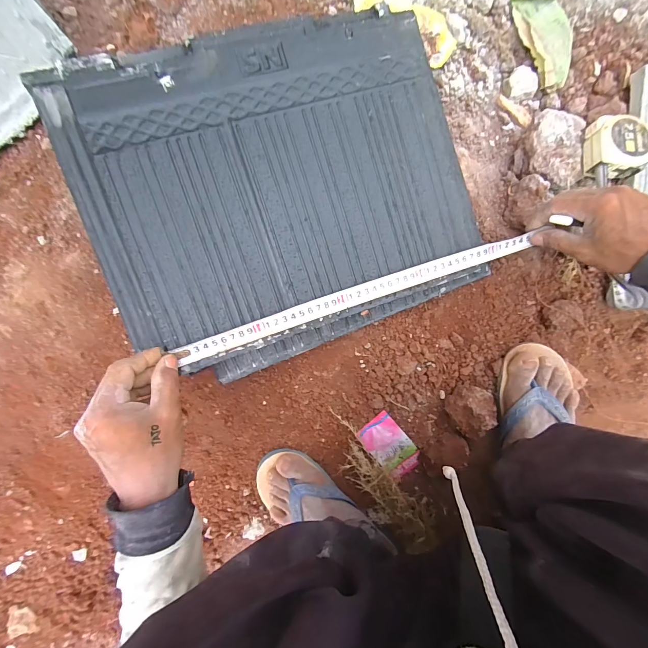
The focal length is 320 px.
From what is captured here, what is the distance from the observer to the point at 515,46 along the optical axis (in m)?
0.438

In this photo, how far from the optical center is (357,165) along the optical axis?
35.6 centimetres

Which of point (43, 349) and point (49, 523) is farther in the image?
point (49, 523)

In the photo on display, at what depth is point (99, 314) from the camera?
0.410 meters

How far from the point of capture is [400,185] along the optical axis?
1.202ft

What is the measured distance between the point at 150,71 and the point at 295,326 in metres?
0.298

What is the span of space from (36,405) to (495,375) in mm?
659

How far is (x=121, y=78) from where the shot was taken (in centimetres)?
31.2

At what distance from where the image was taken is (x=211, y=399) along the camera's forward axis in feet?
1.557

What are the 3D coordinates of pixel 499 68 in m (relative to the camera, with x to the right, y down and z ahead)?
(0.258, -0.375, 0.443)

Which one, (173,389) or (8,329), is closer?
(173,389)

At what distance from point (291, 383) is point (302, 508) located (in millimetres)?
185

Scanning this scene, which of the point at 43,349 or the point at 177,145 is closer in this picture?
the point at 177,145

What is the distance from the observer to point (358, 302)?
368 millimetres

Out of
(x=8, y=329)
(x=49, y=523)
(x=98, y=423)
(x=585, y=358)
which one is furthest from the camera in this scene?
(x=49, y=523)

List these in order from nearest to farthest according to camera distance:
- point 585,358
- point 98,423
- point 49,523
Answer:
1. point 98,423
2. point 585,358
3. point 49,523

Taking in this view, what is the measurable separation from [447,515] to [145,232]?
1.682ft

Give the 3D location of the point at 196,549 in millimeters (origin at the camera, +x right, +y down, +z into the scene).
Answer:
(-120, 214, 314)

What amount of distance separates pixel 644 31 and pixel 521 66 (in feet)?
0.606

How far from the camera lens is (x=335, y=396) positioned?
0.491 metres

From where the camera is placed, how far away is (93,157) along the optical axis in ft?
1.049

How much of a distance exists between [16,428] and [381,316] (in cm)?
56.3

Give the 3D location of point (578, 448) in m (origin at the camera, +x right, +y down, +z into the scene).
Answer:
(0.175, 0.085, 0.214)
